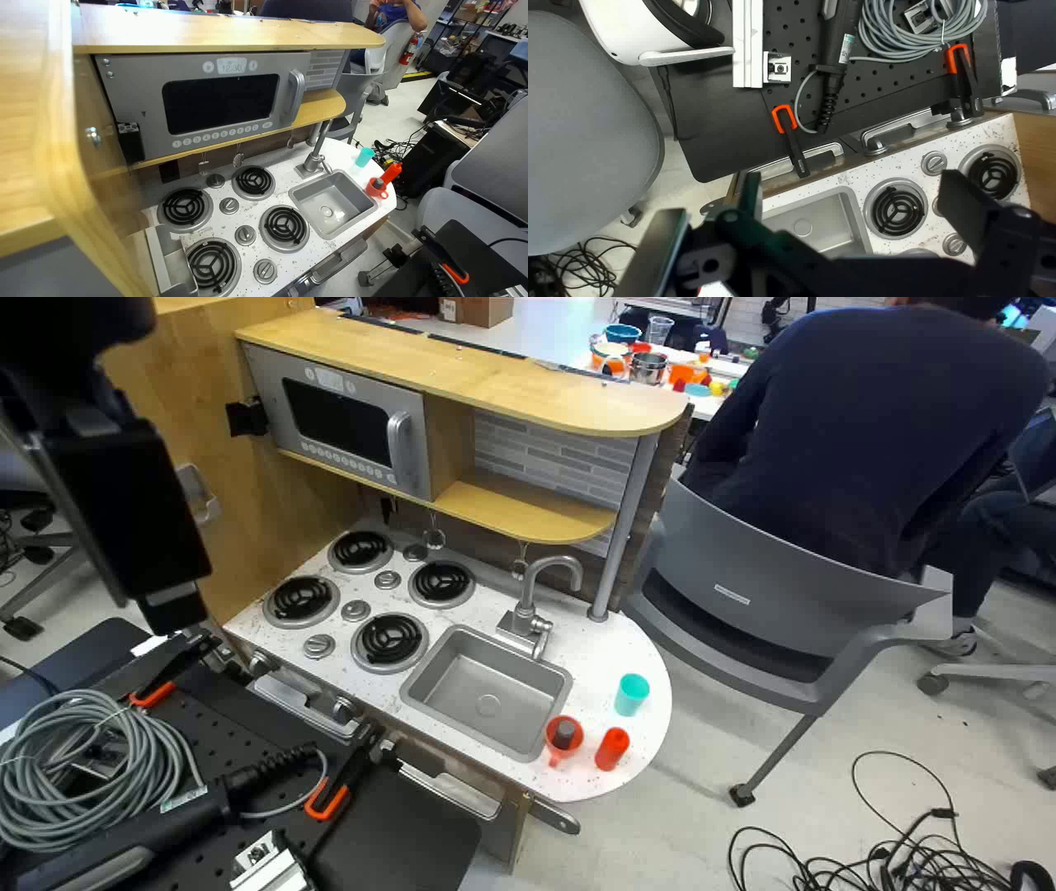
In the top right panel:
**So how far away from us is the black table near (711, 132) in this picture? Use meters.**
Maybe 0.483 meters.

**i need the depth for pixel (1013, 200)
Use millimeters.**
692 millimeters or so.

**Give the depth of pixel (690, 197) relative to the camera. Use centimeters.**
122.6 centimeters or so.

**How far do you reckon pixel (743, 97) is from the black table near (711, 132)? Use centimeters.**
They're about 6.9 centimeters apart.

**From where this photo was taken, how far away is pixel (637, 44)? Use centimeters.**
32.6 centimeters, roughly.

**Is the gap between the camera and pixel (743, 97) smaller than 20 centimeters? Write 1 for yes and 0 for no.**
0

